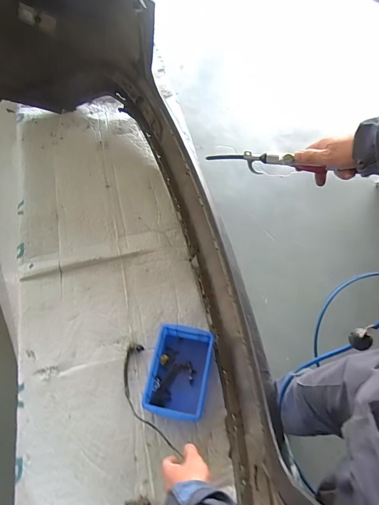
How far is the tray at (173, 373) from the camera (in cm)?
81.0
